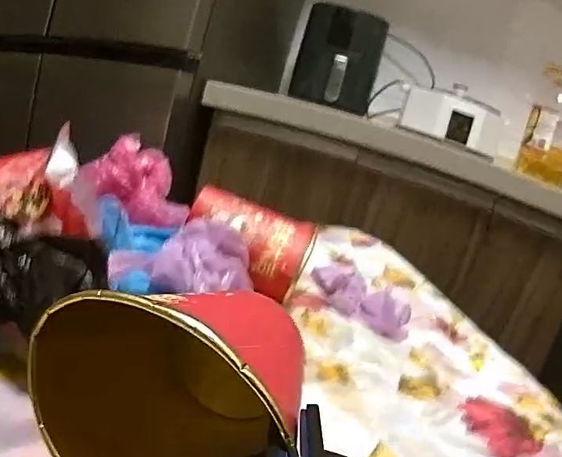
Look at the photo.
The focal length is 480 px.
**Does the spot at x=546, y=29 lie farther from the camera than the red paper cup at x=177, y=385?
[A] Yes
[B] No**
[A] Yes

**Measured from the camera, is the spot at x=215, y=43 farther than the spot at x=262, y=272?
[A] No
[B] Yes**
[B] Yes

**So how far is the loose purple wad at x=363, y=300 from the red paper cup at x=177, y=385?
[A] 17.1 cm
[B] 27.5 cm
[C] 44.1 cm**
[B] 27.5 cm

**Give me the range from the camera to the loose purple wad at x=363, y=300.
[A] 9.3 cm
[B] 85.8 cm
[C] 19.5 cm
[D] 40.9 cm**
[D] 40.9 cm

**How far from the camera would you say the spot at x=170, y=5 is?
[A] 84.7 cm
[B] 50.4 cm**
[A] 84.7 cm

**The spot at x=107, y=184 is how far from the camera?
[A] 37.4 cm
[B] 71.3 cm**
[A] 37.4 cm

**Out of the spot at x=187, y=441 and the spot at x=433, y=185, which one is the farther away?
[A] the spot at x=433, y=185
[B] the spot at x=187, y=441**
[A] the spot at x=433, y=185

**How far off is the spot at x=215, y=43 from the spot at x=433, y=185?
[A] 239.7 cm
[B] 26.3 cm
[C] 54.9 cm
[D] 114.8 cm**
[C] 54.9 cm

